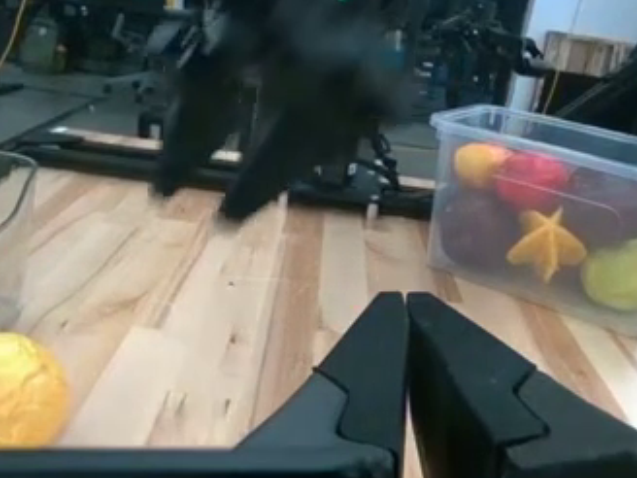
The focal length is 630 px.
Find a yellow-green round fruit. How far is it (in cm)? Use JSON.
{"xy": [624, 271], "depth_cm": 54.8}
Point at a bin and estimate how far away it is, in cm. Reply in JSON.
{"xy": [568, 197], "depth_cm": 55.1}
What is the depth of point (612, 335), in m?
0.554
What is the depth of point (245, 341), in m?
0.457
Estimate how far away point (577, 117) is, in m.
0.753
